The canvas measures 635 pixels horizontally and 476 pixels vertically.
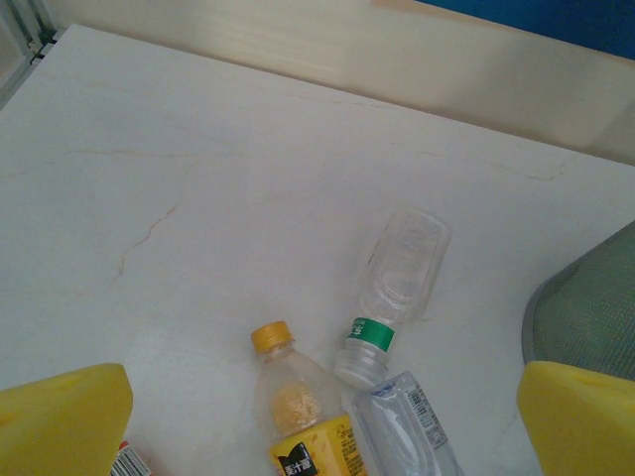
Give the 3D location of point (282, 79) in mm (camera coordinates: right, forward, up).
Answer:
(-45, 490, 198)

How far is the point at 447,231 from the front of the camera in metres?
0.356

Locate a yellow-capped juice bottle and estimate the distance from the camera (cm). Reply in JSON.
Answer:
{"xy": [298, 402], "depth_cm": 27.1}

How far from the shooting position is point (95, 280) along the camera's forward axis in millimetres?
335

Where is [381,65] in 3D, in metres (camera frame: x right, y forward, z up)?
(0.076, 0.469, 0.207)

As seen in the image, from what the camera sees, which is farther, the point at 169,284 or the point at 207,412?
the point at 169,284

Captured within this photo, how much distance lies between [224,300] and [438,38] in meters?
0.360

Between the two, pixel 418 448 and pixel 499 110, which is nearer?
pixel 418 448

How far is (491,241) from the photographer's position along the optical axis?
1.402 feet

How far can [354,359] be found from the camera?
304 mm

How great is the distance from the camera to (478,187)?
1.514 ft

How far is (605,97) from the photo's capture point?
0.457m

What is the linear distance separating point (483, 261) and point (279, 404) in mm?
263

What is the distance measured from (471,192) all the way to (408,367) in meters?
0.224

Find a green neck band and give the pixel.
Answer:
[371, 333]

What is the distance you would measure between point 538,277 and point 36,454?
0.451 meters

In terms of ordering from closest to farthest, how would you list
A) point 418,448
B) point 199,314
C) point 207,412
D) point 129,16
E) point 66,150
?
1. point 418,448
2. point 207,412
3. point 199,314
4. point 66,150
5. point 129,16

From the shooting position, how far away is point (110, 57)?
1.512 feet

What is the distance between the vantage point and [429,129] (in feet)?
1.619

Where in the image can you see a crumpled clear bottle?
(409,425)
